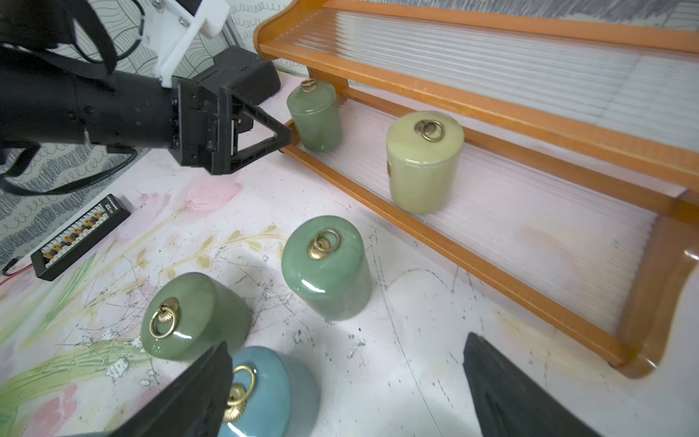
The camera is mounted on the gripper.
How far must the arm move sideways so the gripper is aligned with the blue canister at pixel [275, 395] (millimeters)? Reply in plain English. I need to move sideways to line up with the blue canister at pixel [275, 395], and the move is 52 mm left.
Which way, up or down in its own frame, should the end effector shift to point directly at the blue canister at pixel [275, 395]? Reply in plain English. For pointing at the blue canister at pixel [275, 395], the required vertical shift in the end effector's frame is down.
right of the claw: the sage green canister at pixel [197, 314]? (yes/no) No.
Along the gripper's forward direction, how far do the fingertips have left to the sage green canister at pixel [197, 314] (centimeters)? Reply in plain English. Along where the gripper points, the separation between its tips and the sage green canister at pixel [197, 314] is 9.8 cm.
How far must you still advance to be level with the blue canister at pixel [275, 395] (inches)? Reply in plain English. In the pointing direction, the distance still to close between the jaws and the blue canister at pixel [275, 395] is 1.6 in.
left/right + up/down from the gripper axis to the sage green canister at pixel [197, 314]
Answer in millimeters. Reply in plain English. Aligning the claw with the sage green canister at pixel [197, 314] in the gripper frame takes 137 mm left and 89 mm down.
